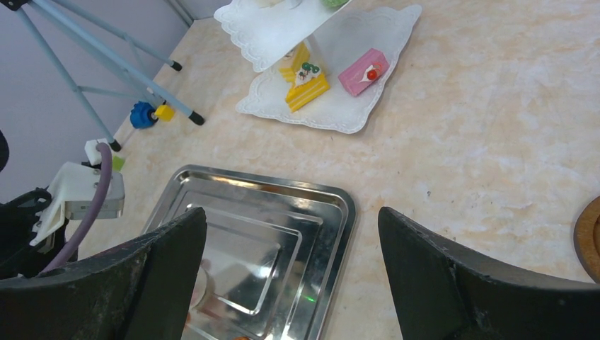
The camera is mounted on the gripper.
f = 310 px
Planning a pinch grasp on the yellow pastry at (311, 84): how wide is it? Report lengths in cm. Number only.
4.4
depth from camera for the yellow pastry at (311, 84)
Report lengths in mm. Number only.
469
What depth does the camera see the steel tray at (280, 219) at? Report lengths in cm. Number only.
40.7
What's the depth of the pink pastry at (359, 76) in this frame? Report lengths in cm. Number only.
43.1
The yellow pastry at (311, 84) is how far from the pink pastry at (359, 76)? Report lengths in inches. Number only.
3.0
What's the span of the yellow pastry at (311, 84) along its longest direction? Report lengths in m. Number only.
0.063
